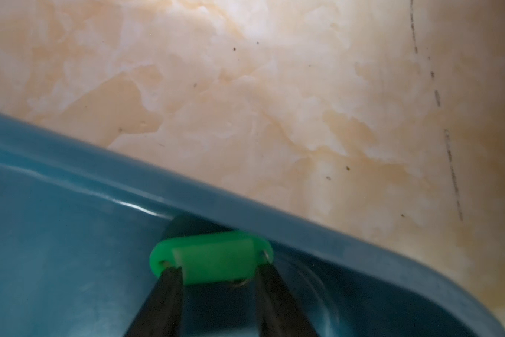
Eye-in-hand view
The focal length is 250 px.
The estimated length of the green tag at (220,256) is 2 inches.
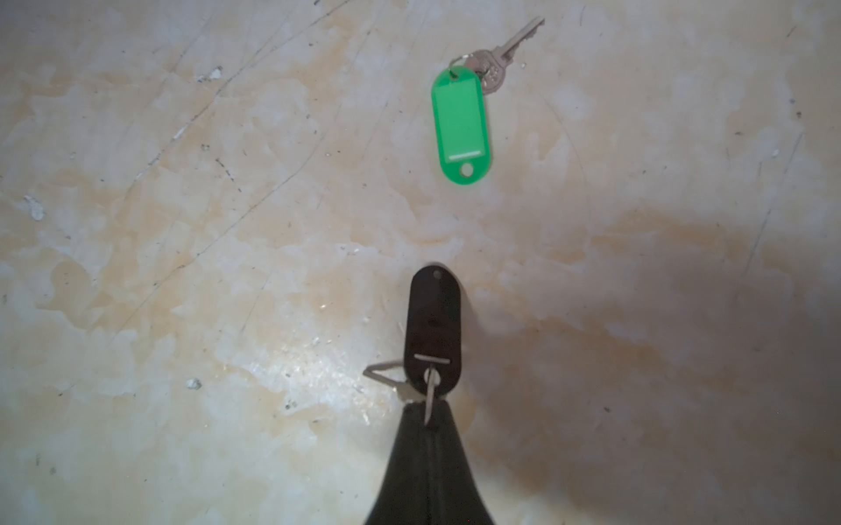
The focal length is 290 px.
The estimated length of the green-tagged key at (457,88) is 2 inches.
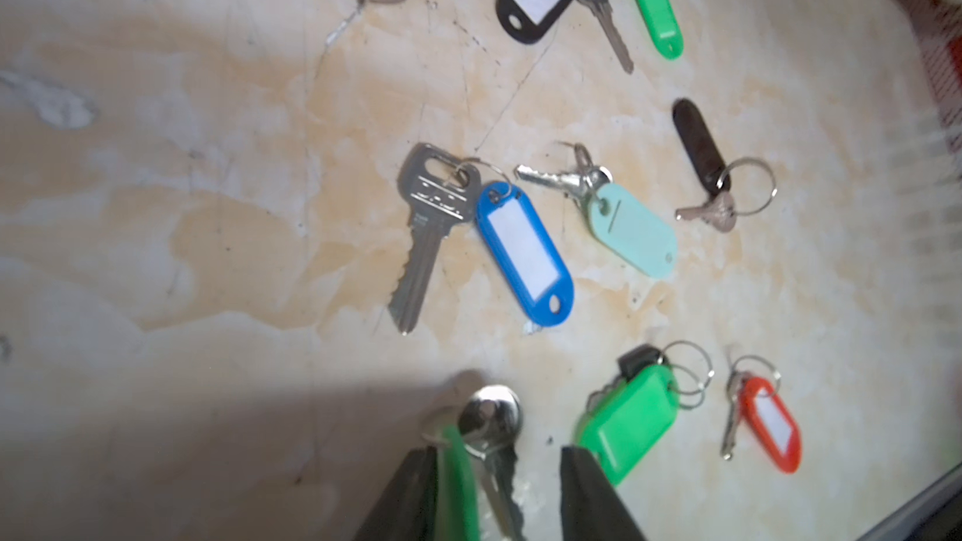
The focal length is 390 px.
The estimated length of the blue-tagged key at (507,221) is 2 inches.
